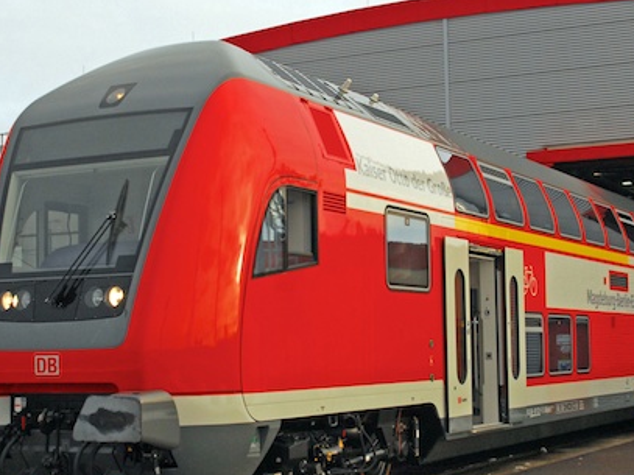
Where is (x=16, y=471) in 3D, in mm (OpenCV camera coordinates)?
(-2354, 1830, 8861)

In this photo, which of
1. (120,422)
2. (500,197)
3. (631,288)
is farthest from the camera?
(631,288)

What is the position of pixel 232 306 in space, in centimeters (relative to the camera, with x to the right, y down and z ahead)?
(-66, 54, 893)

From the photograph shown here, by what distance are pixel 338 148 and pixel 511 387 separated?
4874mm

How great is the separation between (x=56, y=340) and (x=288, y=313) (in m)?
1.93

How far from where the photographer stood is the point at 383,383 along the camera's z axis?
11.0 metres

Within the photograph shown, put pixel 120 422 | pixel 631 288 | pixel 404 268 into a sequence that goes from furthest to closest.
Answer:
pixel 631 288, pixel 404 268, pixel 120 422

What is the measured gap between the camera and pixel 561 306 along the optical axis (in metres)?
15.9

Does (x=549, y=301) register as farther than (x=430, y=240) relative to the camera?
Yes

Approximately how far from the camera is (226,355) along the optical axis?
29.0 feet

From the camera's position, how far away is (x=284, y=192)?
9633 millimetres

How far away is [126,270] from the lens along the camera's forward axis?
874 centimetres

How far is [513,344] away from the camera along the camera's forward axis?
14.2m

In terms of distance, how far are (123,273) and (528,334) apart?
744cm

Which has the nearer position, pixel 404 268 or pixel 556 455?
pixel 404 268

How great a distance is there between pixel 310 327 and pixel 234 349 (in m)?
1.12

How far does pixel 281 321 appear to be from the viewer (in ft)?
31.0

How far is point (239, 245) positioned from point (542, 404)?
7.33 m

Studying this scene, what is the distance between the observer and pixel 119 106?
9714 millimetres

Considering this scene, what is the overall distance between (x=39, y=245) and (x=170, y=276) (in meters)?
1.43

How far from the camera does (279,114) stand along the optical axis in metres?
9.95

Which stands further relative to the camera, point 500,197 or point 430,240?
point 500,197

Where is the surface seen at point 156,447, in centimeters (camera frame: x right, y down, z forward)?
(-120, 158, 849)
